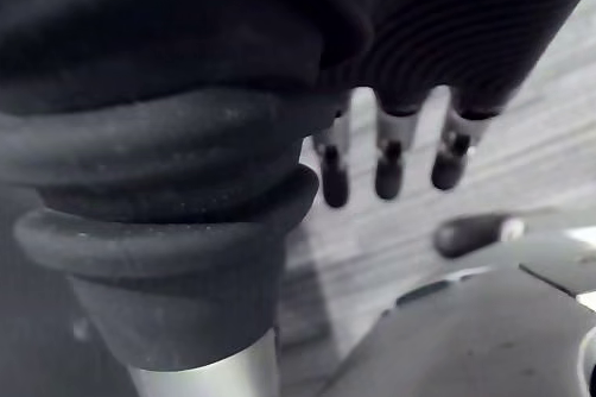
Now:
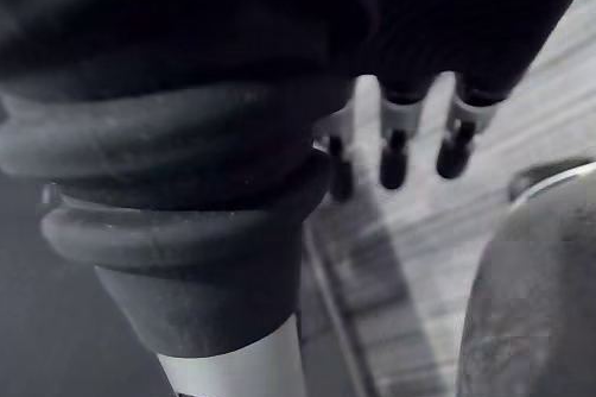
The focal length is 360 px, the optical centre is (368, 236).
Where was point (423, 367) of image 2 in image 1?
out of view
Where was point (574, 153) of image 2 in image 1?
[492, 210]
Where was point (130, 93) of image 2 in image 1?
on the gripper
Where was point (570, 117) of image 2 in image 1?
[492, 175]
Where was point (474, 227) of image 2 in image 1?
[401, 270]
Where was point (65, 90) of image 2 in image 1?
on the gripper
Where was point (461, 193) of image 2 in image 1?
[390, 235]
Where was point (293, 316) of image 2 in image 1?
on the gripper
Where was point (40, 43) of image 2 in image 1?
on the gripper
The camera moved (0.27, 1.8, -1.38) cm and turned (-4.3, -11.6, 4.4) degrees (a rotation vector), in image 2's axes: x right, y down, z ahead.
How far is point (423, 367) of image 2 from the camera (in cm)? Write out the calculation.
Match in image 1: out of view, so can't triangulate
Depth ~ 68.1 cm
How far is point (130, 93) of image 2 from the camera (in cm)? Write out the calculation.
Match in image 1: it moves with the camera, so can't triangulate
Depth ~ 4.3 cm
